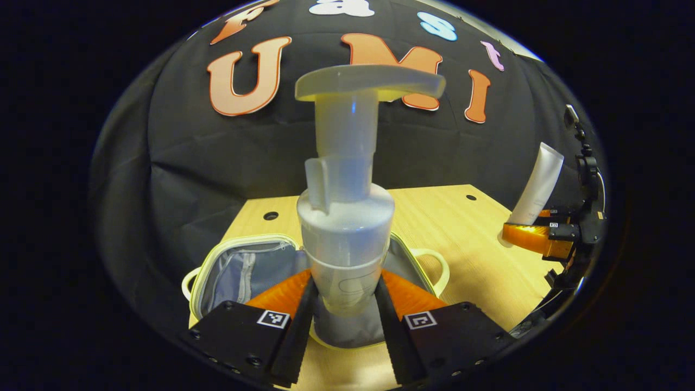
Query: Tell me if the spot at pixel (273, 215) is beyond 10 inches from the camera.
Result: yep
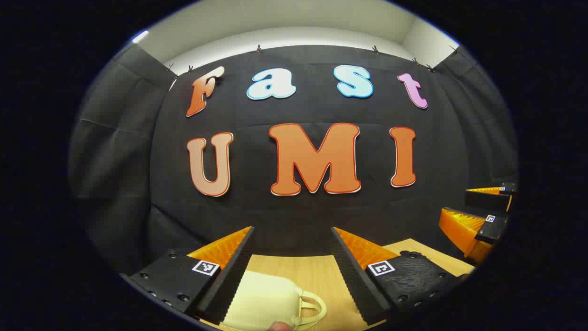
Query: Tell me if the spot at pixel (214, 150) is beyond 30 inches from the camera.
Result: nope
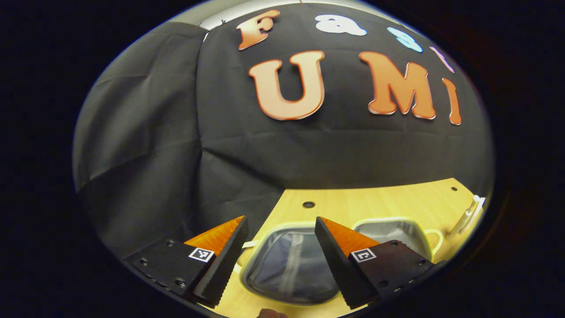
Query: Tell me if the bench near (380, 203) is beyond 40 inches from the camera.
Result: nope
